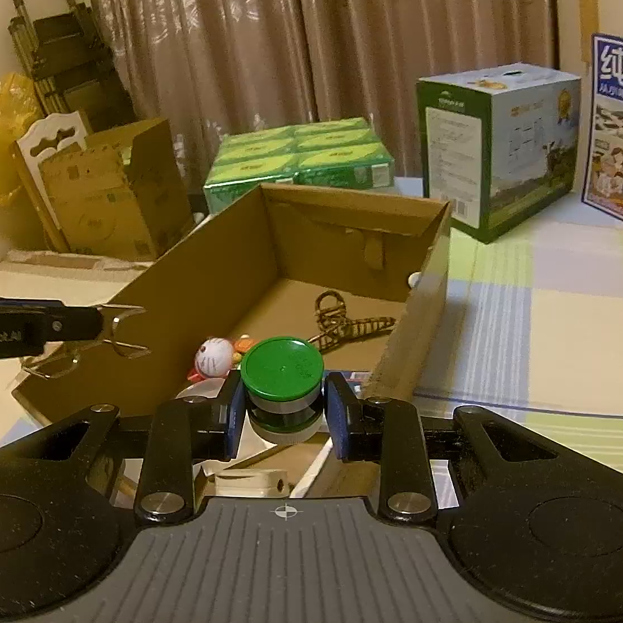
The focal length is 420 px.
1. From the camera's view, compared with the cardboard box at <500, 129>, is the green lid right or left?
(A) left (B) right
A
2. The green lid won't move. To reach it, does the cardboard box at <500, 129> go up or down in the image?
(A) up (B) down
B
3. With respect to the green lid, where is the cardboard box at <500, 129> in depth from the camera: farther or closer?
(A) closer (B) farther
B
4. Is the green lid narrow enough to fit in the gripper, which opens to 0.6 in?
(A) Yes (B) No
B
